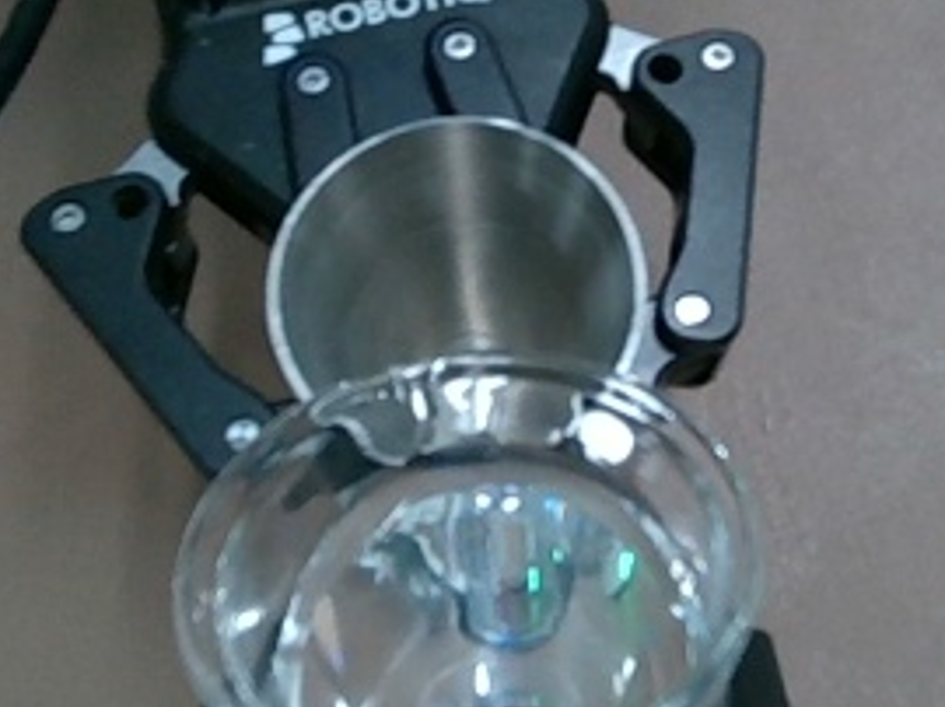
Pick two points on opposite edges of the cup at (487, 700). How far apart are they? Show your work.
True size ~ 4.6 cm
Endpoints: (204, 700), (722, 700)
Size in the image = 722 - 204 = 518 px
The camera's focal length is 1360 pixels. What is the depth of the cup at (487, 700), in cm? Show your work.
Depth = focal length * true size / size in the image = 1360 * 4.6 / 518 = 12.1 cm
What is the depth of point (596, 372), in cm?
14.1
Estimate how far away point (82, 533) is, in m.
0.321
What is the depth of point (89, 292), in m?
0.210
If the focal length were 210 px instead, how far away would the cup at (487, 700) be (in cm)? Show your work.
Depth = focal length * true size / size in the image = 210 * 4.6 / 518 = 1.9 cm
